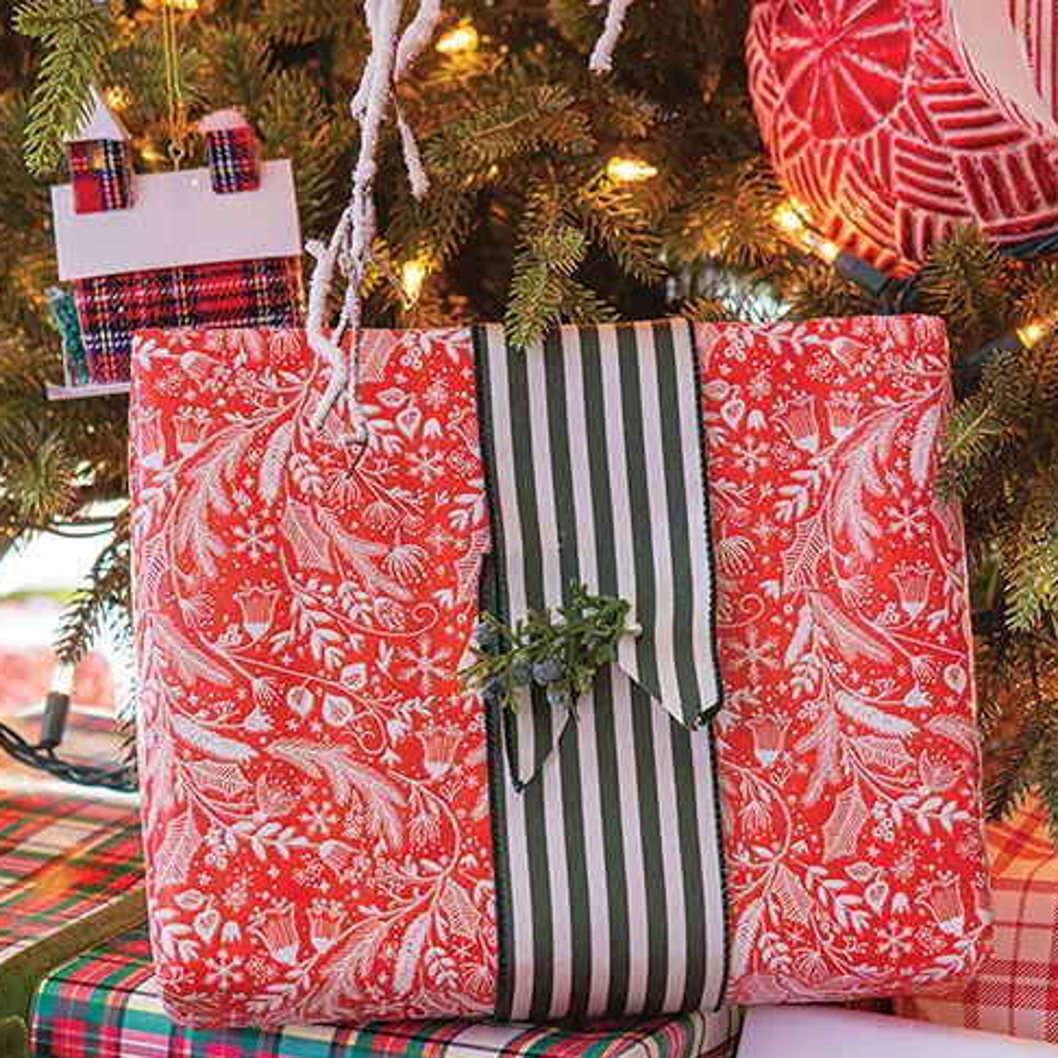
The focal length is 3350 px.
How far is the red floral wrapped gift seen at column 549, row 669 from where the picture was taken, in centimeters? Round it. 125 cm
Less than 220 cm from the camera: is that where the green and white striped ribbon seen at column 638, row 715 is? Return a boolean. true
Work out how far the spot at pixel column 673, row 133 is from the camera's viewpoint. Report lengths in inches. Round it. 56 in
